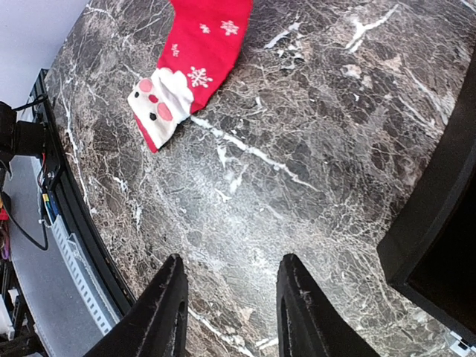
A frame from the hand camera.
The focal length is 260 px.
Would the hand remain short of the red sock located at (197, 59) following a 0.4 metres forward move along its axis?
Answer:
No.
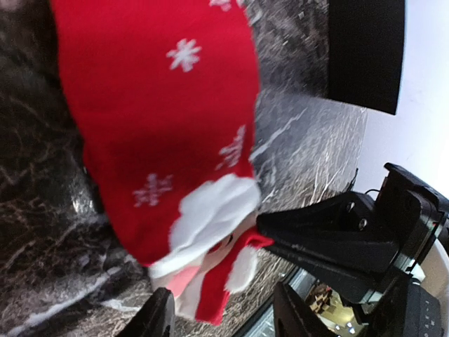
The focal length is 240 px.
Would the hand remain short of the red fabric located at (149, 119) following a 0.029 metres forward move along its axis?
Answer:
No.
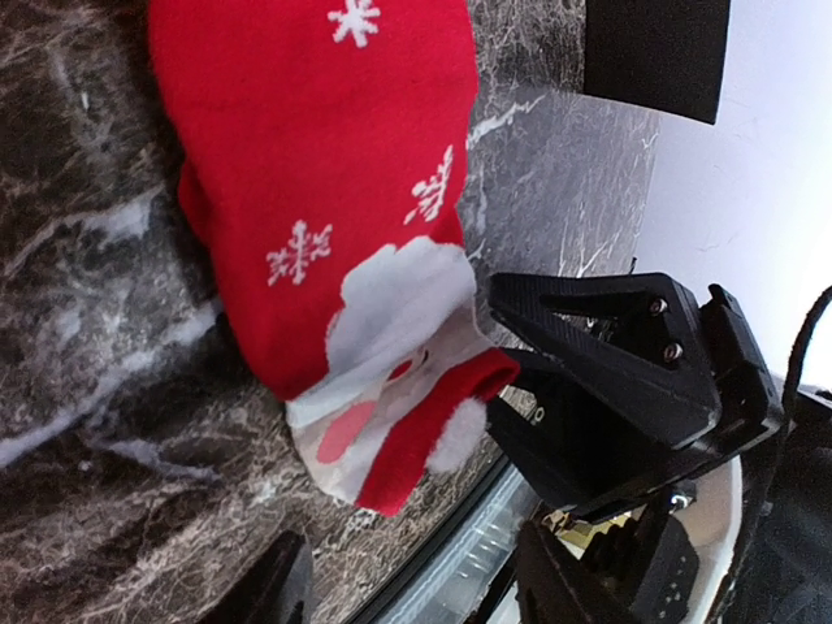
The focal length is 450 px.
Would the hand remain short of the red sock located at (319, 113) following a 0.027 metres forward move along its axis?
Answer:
No.
